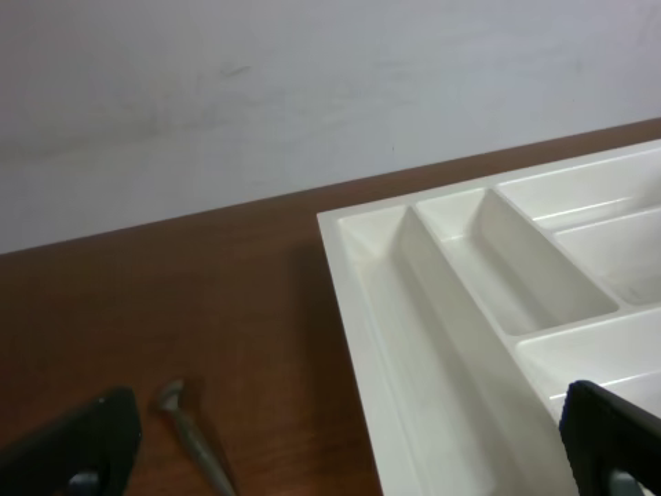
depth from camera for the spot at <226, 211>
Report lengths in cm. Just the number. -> 60.4
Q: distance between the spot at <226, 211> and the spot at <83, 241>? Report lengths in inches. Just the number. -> 7.5
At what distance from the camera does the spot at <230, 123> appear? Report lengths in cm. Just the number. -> 56.9
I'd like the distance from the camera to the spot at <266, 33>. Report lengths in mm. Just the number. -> 530
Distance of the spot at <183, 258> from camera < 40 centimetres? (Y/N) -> N
